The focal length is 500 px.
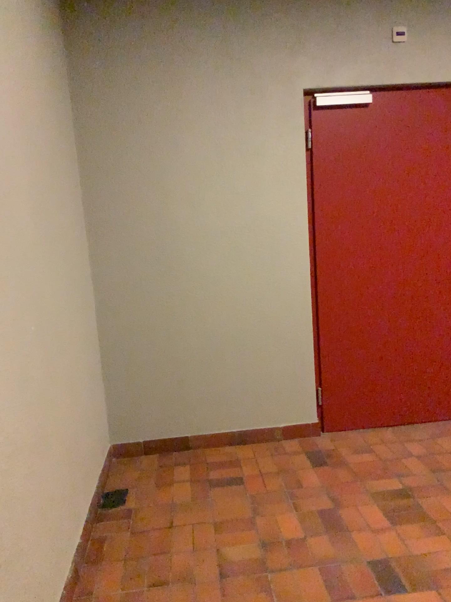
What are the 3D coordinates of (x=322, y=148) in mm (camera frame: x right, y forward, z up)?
(600, 3076, 901)

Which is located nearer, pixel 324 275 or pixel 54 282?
pixel 54 282

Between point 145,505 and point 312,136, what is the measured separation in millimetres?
2314

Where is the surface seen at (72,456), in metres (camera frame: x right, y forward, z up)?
(-0.69, 2.27, -0.74)

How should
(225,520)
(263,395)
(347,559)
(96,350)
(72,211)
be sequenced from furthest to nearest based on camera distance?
(263,395) > (96,350) > (72,211) > (225,520) > (347,559)

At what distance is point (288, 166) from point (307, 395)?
4.79 ft

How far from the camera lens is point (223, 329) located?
124 inches

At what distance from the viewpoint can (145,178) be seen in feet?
9.76

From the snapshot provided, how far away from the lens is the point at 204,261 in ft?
10.1

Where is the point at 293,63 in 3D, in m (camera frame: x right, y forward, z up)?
(0.41, 2.96, 1.37)

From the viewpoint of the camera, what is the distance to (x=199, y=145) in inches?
117

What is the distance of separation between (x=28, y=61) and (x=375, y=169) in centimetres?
206

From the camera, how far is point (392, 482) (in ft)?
8.69

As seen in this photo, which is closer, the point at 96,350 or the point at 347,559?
the point at 347,559

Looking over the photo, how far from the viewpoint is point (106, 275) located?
9.96 ft

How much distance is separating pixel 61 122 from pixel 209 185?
0.90 metres

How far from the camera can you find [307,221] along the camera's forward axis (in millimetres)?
3113

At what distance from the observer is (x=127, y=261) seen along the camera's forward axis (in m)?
3.04

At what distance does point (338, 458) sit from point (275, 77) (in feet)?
7.52

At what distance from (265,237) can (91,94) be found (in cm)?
132

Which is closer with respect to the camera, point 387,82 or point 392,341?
point 387,82

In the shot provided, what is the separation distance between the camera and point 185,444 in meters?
3.22

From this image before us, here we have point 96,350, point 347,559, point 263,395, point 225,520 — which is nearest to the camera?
point 347,559
